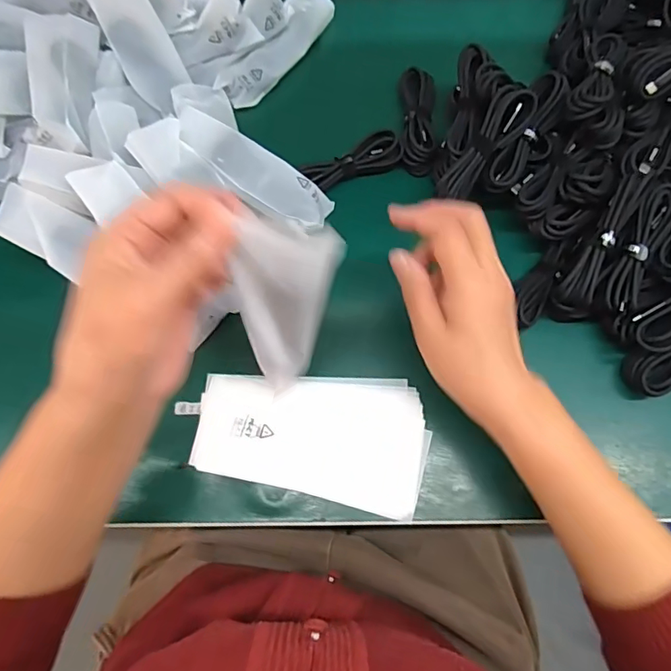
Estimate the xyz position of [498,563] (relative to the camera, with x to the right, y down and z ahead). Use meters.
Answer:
(0.160, 0.223, 0.485)

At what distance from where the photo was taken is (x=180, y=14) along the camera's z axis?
0.448 m

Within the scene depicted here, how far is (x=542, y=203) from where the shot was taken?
389 mm

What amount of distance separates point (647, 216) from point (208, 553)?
0.463 metres

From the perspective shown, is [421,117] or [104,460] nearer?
[104,460]

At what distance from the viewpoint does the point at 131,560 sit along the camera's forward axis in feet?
1.591

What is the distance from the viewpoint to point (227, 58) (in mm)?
464

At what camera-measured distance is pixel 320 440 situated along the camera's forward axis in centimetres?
38.7

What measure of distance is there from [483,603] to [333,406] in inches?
8.86

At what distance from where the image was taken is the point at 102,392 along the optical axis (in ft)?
0.764

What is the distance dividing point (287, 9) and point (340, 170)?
19.3 centimetres

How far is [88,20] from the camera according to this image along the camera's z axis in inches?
18.05

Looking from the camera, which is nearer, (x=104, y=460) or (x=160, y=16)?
(x=104, y=460)

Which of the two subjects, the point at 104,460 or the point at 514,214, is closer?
the point at 104,460

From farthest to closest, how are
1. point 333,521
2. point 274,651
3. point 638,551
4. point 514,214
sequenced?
1. point 514,214
2. point 333,521
3. point 638,551
4. point 274,651

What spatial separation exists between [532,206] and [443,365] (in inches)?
6.98

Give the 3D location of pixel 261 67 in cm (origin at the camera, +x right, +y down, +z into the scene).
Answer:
(-7.1, -25.9, 47.0)

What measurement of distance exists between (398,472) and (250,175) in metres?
0.266

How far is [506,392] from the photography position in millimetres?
292

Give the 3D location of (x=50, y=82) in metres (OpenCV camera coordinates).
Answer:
(-0.240, -0.213, 0.414)

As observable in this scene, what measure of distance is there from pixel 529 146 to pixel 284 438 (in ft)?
1.013

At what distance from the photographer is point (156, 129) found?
39.7cm

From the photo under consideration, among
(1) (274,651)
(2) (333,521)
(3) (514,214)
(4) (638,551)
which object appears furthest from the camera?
(3) (514,214)
